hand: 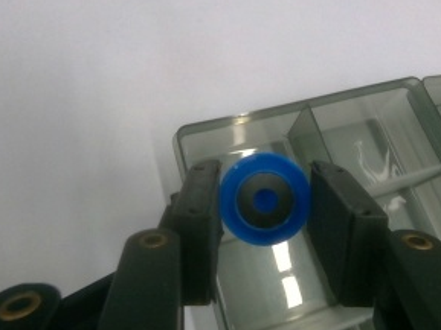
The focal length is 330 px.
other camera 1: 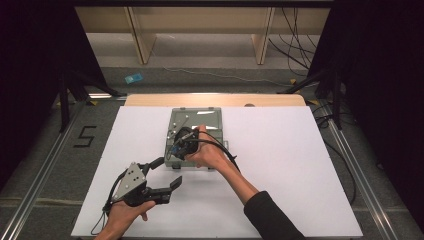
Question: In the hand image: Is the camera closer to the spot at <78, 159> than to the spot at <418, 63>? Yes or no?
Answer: yes

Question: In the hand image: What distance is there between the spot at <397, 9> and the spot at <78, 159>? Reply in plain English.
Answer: Estimated: 9.6 inches.

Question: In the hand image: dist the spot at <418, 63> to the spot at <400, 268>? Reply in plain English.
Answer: It's about 8.5 inches.

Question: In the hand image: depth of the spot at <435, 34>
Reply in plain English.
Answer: That's 9.3 inches.

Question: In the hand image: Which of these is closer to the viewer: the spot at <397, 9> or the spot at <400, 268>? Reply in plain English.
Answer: The spot at <400, 268>, I think.

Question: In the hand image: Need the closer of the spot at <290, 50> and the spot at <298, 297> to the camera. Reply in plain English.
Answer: The spot at <298, 297>, by the look of it.

